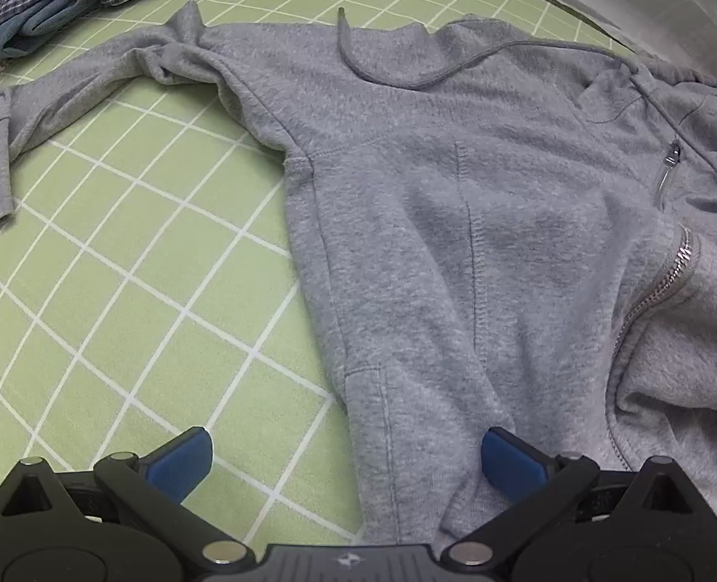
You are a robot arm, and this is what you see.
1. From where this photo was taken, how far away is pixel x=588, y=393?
13.0 cm.
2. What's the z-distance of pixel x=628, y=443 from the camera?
15.2 cm.
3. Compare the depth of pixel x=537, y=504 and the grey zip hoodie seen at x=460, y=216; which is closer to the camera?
Pixel x=537, y=504.
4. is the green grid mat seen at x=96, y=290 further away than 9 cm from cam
Yes.
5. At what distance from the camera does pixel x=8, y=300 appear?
17.0 cm.
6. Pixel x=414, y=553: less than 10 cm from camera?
Yes.
